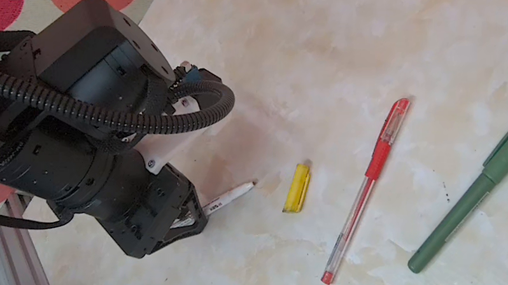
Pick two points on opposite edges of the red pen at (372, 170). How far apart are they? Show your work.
Real size ~ 15.2 cm
Opposite edges: (324, 282), (404, 98)
Apparent size = sqrt((404 - 324)**2 + (282 - 98)**2) = 201 px
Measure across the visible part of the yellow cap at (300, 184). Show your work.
Real size ~ 4.4 cm
Opposite edges: (291, 212), (308, 161)
Apparent size = sqrt((308 - 291)**2 + (212 - 161)**2) = 54 px
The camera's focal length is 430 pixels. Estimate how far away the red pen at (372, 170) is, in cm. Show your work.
Depth = focal length * real size / apparent size = 430 * 15.2 / 201 = 32.5 cm
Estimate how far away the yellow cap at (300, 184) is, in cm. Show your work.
Depth = focal length * real size / apparent size = 430 * 4.4 / 54 = 35.0 cm
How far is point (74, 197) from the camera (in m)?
0.269
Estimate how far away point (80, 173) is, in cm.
26.3
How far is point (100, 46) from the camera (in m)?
0.228
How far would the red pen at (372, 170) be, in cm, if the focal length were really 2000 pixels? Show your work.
Depth = focal length * real size / apparent size = 2000 * 15.2 / 201 = 151.2 cm
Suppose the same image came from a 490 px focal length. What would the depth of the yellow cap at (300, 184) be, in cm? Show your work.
Depth = focal length * real size / apparent size = 490 * 4.4 / 54 = 39.9 cm
